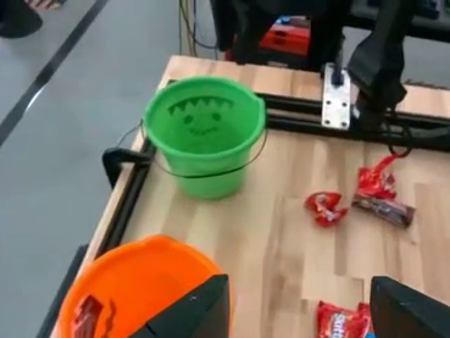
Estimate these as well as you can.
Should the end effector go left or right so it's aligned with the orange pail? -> Left
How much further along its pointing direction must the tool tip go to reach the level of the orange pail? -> 32.0 centimetres
